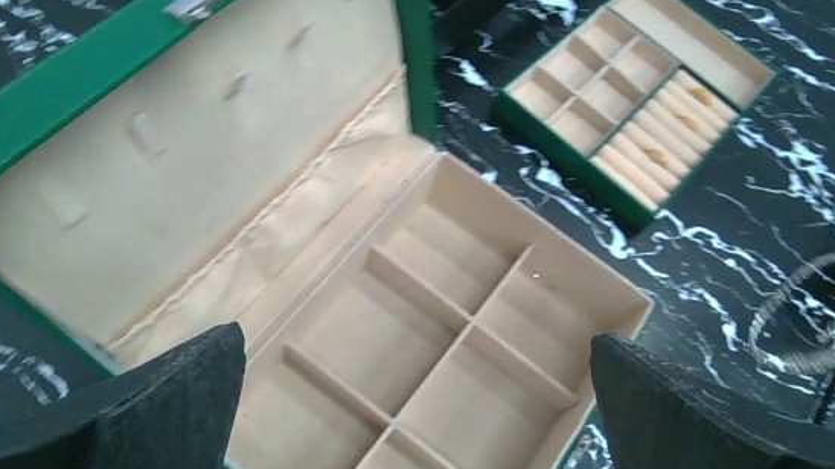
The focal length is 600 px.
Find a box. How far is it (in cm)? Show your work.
Position in the image: (630, 104)
Edges: (567, 37), (707, 153)
Size in pixels = √((707 − 567)² + (153 − 37)²) = 182 px
Physical size ≈ 15.3 cm
Distance = focal length × physical size ÷ size in pixels = 600 × 15.3 ÷ 182 = 50.4 cm
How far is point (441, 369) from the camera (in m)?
0.38
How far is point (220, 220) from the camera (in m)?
0.28
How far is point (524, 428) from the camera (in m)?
0.38
